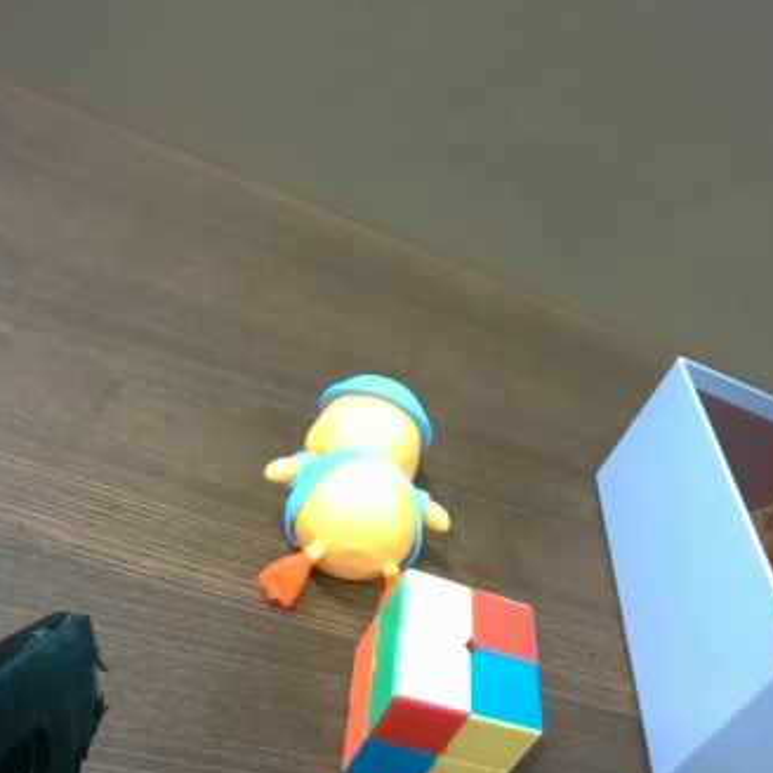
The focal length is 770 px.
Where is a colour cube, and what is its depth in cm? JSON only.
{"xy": [444, 717], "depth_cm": 22.6}
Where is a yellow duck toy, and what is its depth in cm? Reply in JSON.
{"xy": [359, 512], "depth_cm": 29.0}
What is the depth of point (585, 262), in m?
0.624
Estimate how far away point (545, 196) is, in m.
0.594
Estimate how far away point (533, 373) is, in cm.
52.1
